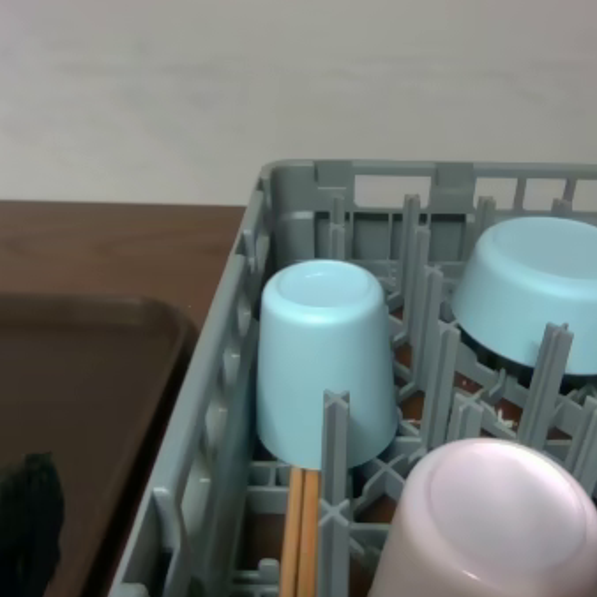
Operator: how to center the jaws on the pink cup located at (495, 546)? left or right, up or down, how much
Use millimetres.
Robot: right: 44 and down: 52
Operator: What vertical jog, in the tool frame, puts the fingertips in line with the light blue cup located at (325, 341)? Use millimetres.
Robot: down: 54
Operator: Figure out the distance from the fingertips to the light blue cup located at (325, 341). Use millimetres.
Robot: 156
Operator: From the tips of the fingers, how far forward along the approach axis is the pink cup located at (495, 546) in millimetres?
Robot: 36
